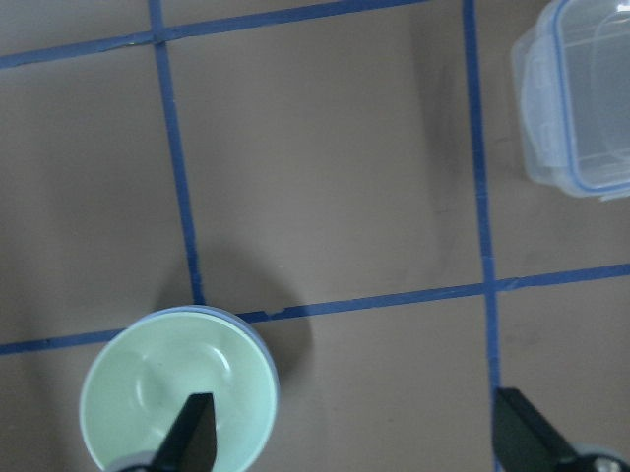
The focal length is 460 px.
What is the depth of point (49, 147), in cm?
38.0
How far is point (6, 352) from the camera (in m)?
0.41
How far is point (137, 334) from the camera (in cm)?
34.7
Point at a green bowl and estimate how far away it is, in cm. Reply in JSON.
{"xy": [182, 351], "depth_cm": 39.2}
